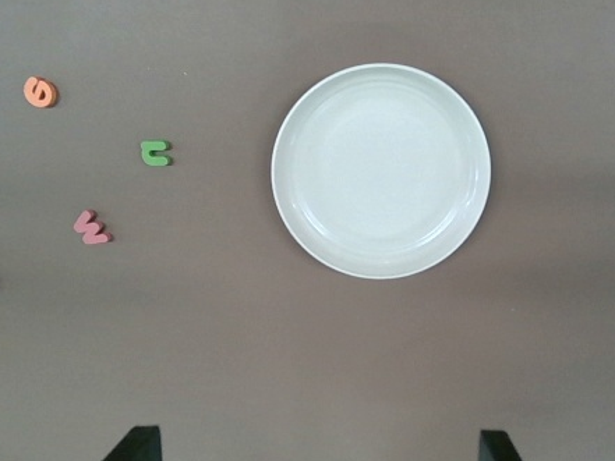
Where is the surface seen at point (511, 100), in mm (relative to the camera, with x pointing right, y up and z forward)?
(184, 117, 475)

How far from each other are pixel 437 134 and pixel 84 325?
420 millimetres

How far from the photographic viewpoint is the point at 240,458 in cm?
63.2

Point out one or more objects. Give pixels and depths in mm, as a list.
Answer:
- beige plate [382,170]: 506 mm

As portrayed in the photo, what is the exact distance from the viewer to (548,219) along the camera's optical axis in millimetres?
502

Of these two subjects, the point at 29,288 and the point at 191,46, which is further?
the point at 29,288

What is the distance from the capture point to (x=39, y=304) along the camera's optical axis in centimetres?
59.9

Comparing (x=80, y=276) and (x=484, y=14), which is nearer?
(x=484, y=14)

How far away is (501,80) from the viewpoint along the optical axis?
1.545 feet

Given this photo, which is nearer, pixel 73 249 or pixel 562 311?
pixel 562 311

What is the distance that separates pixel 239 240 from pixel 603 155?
0.358 m

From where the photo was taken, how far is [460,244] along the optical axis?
1.704 ft

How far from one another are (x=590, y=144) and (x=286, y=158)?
28.1 cm

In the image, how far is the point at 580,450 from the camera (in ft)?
1.884

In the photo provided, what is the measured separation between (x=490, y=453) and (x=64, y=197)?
52.2cm

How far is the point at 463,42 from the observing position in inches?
18.35

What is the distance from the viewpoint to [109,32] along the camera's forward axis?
19.85 inches

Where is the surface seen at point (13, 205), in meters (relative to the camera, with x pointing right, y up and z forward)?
(-0.292, 0.024, 0.567)
